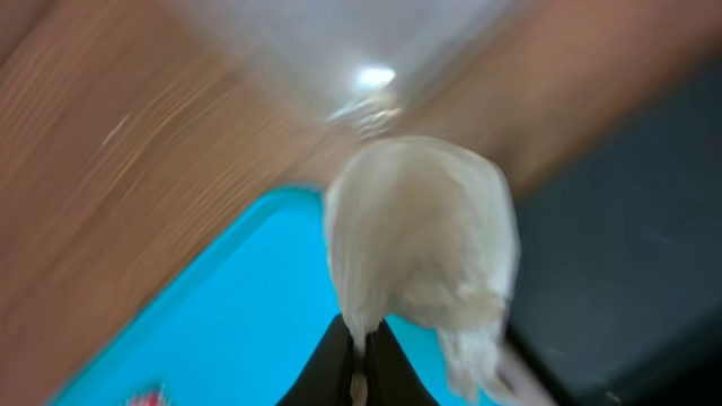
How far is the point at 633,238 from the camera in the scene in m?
0.26

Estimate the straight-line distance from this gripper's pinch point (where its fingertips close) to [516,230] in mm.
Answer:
217

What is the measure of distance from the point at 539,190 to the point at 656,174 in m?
0.08

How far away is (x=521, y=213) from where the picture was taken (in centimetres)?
27.4

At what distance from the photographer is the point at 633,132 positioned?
257 mm

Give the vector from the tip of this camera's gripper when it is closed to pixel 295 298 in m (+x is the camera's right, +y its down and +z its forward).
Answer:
(-0.052, 0.046, 0.211)

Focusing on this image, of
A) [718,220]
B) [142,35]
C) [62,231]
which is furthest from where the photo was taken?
[62,231]

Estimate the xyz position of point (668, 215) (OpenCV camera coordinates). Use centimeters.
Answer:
(22.1, 1.0, 25.8)

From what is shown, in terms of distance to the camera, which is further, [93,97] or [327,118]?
[93,97]

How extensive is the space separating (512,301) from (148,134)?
0.33 metres

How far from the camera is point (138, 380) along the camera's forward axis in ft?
1.10

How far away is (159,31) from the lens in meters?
0.31

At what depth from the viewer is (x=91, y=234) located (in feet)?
1.10

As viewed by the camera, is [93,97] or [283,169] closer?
[283,169]

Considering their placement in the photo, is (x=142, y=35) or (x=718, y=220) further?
(x=142, y=35)

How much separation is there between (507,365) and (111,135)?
0.39 meters

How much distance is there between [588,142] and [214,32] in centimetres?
30.5

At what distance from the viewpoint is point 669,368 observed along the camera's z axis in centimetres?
26.6

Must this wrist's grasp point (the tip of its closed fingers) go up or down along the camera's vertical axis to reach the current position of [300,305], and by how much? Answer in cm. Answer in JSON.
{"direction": "down", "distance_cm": 5.2}

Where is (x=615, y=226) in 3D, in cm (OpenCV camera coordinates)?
(18.7, 1.8, 26.4)

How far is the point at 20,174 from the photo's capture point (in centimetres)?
34.2

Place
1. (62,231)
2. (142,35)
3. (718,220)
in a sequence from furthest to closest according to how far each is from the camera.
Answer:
(62,231)
(142,35)
(718,220)

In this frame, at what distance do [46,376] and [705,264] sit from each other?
22.57 inches

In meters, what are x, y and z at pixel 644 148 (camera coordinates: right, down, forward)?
(0.203, -0.038, 0.257)

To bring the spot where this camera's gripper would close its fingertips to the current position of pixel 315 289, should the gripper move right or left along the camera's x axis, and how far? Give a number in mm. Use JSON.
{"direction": "left", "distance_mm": 35}

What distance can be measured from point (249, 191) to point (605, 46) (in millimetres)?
290

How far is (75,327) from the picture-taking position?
0.35 meters
